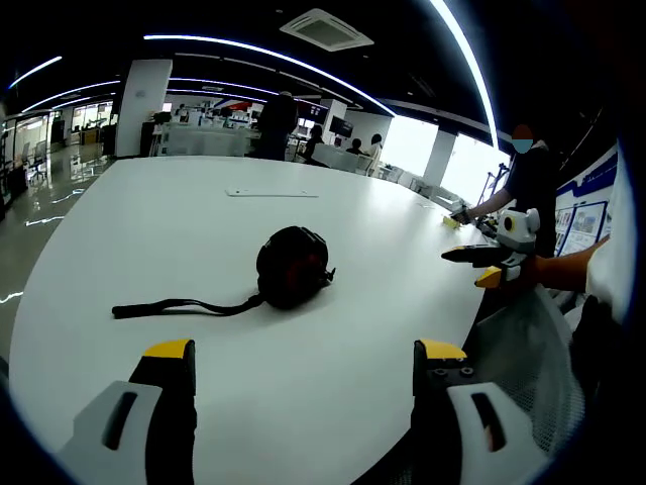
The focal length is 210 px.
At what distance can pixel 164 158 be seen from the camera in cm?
73.6

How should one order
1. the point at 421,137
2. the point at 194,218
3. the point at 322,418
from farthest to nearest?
the point at 421,137
the point at 194,218
the point at 322,418

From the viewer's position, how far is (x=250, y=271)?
0.943 feet

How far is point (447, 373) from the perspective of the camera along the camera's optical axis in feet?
0.222

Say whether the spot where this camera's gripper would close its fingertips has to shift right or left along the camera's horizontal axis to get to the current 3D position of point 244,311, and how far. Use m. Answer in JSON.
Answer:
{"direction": "left", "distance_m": 0.083}

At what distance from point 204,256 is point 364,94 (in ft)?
20.887

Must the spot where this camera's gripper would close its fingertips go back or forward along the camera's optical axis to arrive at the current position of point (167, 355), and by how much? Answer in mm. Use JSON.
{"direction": "back", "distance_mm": 41}

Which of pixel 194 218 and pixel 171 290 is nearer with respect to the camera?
pixel 171 290

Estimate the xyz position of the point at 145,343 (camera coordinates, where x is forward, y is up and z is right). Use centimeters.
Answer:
(14.3, -9.3, -16.5)

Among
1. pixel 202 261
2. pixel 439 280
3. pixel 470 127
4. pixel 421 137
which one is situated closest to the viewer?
pixel 202 261

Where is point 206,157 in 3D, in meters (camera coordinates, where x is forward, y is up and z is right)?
(0.884, 0.446, -0.534)

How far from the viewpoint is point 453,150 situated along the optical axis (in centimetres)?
445.2

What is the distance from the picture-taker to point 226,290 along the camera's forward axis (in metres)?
0.243

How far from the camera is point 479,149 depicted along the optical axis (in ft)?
12.720

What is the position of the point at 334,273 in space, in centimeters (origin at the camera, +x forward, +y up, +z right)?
(33.8, -4.1, 3.1)

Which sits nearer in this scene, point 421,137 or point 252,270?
point 252,270

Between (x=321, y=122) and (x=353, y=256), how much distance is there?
12.509 feet

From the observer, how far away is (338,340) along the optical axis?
0.740 ft

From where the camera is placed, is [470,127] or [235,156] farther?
[470,127]

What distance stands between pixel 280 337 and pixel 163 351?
14.5cm

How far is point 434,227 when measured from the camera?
840 mm

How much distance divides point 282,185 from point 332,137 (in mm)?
4085

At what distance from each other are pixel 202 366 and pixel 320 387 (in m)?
0.111

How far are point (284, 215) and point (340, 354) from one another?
0.345m

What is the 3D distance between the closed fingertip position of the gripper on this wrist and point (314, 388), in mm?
88

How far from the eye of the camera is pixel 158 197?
39.8 cm

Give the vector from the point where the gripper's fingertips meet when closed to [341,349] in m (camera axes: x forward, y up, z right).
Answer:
(0.099, -0.053, 0.026)
